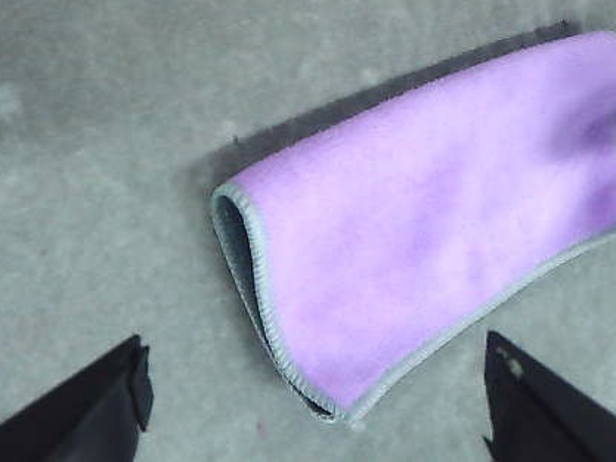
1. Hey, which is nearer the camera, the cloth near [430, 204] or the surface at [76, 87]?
Looks like the surface at [76, 87].
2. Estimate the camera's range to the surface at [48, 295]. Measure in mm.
Looks like 221 mm.
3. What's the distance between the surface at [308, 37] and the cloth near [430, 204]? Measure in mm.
88 mm or so.
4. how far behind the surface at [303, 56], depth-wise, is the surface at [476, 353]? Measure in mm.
The surface at [476, 353] is farther by 79 mm.
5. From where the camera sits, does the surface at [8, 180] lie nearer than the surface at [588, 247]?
Yes
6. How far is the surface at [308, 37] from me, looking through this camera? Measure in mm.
Roughly 271 mm from the viewpoint.
